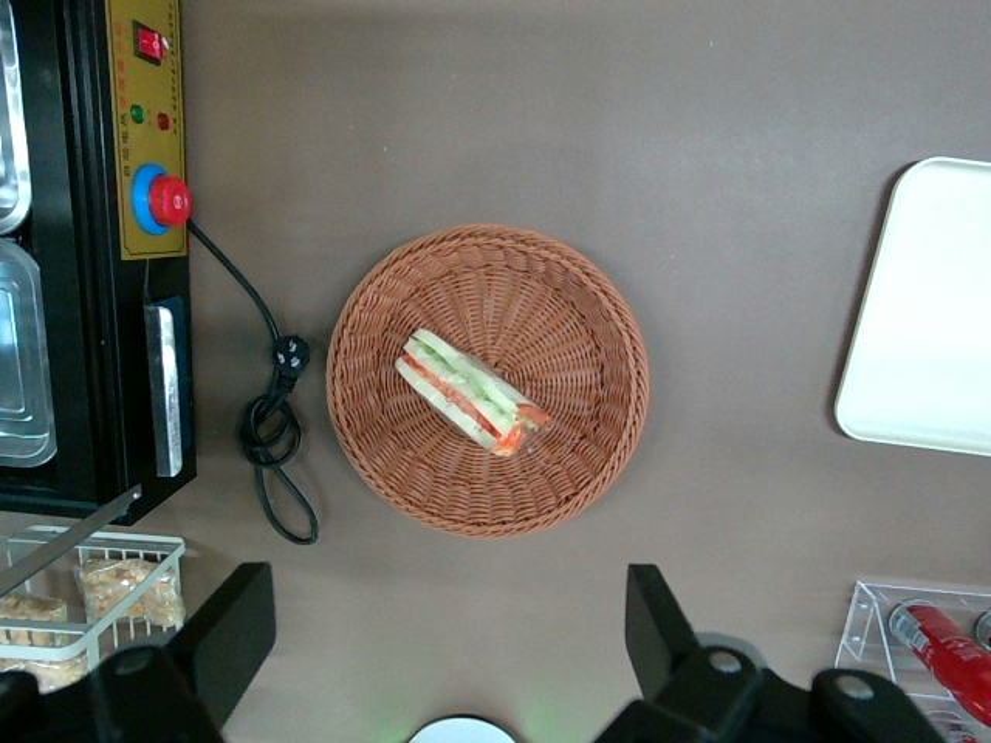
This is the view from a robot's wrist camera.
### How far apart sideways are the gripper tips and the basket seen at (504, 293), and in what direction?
18 mm to the right

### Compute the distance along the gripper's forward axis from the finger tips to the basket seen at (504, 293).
416 mm

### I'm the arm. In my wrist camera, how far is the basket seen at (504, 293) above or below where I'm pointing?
65 mm up

